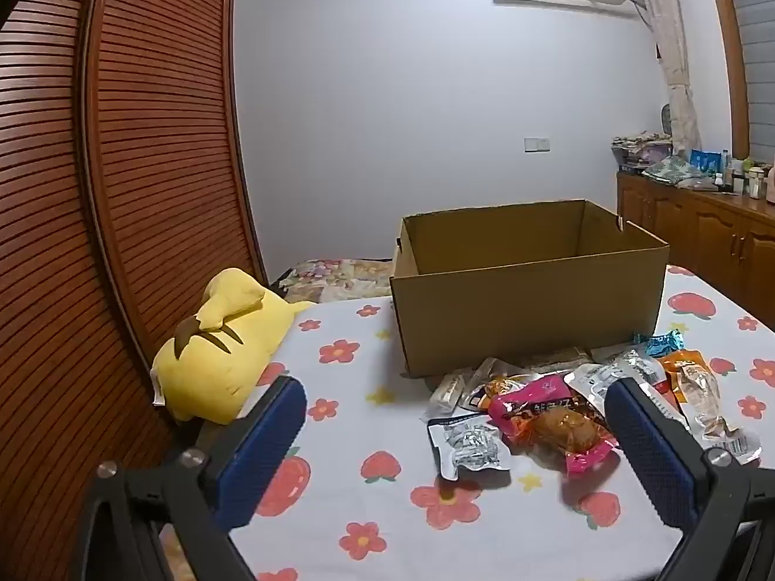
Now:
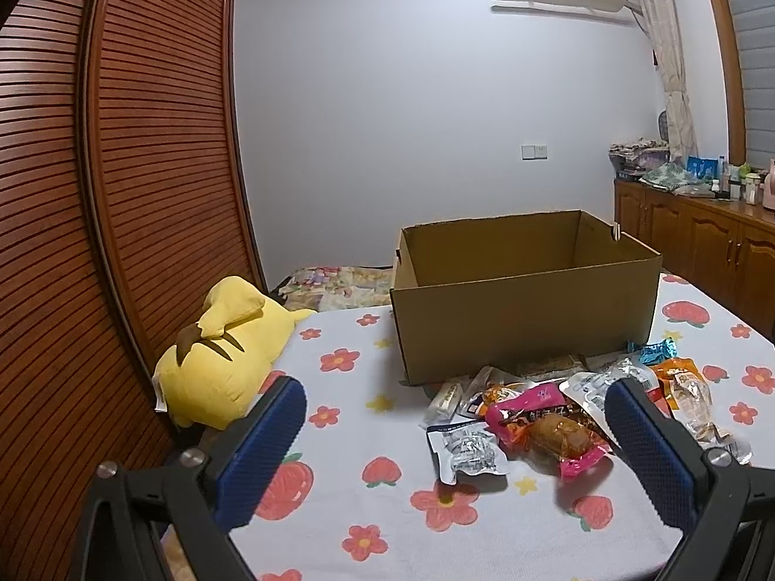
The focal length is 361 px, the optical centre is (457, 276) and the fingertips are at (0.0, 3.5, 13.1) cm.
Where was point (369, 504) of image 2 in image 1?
[369, 500]
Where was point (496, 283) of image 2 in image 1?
[499, 271]
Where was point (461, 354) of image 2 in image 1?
[463, 345]
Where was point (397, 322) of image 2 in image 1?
[397, 311]
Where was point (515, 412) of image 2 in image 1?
[518, 405]
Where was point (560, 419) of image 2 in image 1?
[566, 412]
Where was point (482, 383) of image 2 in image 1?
[484, 375]
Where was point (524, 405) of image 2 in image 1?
[528, 397]
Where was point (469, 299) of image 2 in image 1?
[472, 288]
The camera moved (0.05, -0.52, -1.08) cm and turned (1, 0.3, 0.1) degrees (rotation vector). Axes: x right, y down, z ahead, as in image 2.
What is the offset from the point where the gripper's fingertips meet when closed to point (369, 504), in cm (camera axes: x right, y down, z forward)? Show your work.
In image 1: (369, 500)
Lens distortion: too large to triangulate
Depth ≈ 24.7 cm
Right of the camera ≈ -7.3 cm
Down from the camera ≈ 18.7 cm
From the fingertips = (right, down, depth) - fingertips = (-7.3, 18.7, 24.7) - (0.0, 3.5, 13.1) = (-7.3, 15.2, 11.6) cm
Between the fingers? no
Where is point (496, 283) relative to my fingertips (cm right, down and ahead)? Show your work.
In image 1: (499, 271)
Lens distortion: small
Corrected for the turn = (499, 271) rotated by (-1, -0.3, -0.1) degrees = (497, 277)
Shift in y = 277 - 283 = -6 px, too small to triangulate
Depth ≈ 34.8 cm
Right of the camera = (x - centre x) × depth / focal length = (496 - 457) × 34.8 / 361 = 3.8 cm
Down from the camera = (y - centre y) × depth / focal length = (283 - 276) × 34.8 / 361 = 0.7 cm
From the fingertips = (right, down, depth) - fingertips = (3.8, 0.7, 34.8) - (0.0, 3.5, 13.1) = (3.8, -2.8, 21.7) cm
Between the fingers? no
